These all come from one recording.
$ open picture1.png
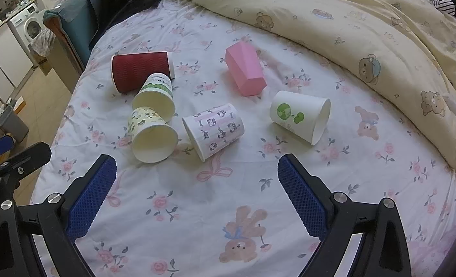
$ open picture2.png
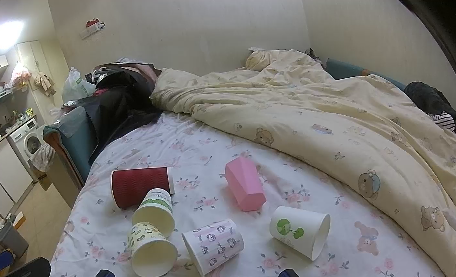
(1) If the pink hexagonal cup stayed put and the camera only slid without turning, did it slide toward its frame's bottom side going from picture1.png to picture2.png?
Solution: no
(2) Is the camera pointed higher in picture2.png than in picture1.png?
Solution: yes
